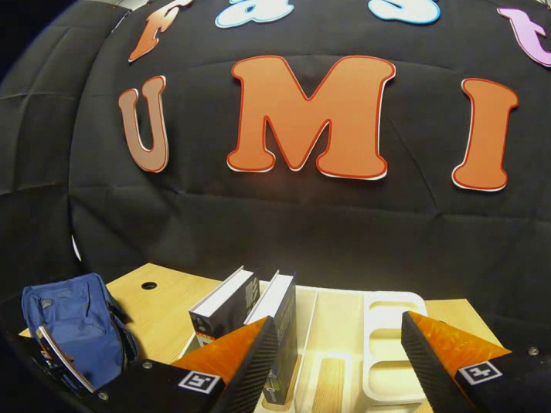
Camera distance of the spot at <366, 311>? 33.5 cm.
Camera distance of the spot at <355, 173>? 49.0 cm.
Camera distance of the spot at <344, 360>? 38.4 cm.
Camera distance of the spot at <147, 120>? 61.1 cm.
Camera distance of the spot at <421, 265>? 51.6 cm.
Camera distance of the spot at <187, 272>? 78.1 cm.
